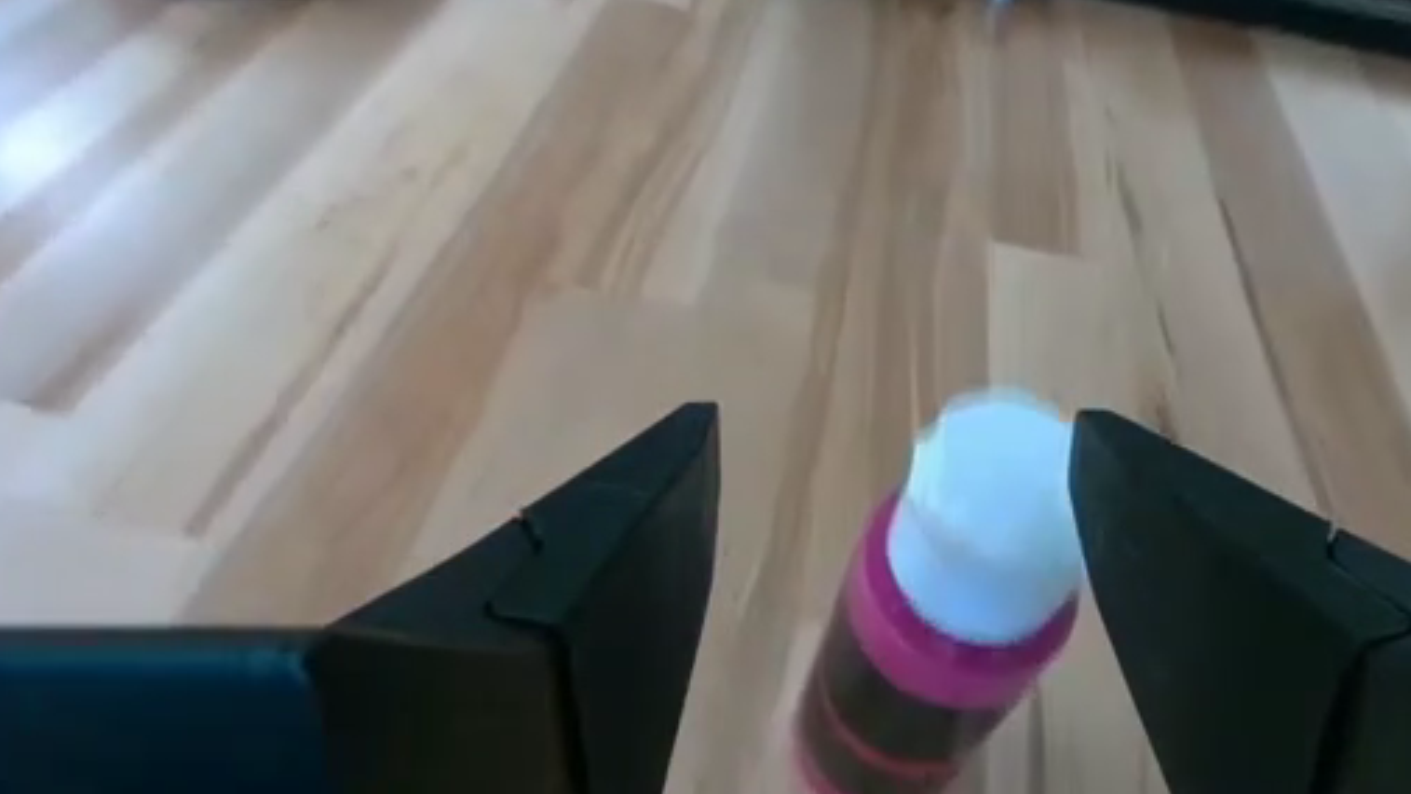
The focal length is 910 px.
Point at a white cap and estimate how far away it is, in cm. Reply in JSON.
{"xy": [984, 540], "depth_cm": 11.5}
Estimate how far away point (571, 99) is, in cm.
32.8
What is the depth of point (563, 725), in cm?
6.0
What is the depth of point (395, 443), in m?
0.22
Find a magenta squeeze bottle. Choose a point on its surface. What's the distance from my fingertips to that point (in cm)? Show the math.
Where the fingertips would meet: pixel (902, 464), depth ~ 11.0 cm
Magenta squeeze bottle: pixel (959, 596), depth ~ 12.1 cm
Forward = object depth - fingertip depth = 12.1 - 11.0 = 1.1 cm
Right of the fingertips ~ 0.9 cm
Down from the fingertips ~ 2.0 cm
Distance = sqrt(forward**2 + right**2 + down**2) = sqrt(1.1**2 + 0.9**2 + 2.0**2) = 2.5 cm
